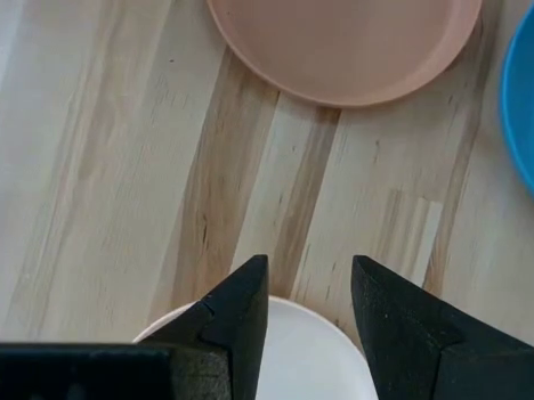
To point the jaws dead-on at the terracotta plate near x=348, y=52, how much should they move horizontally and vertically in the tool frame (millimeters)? right by 37 mm, up by 70 mm
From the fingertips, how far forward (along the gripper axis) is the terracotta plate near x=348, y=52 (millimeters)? 183 mm
